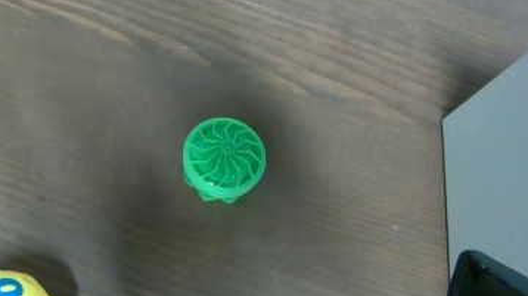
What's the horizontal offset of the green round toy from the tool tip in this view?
5 millimetres to the right
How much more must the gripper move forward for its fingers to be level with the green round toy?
180 millimetres
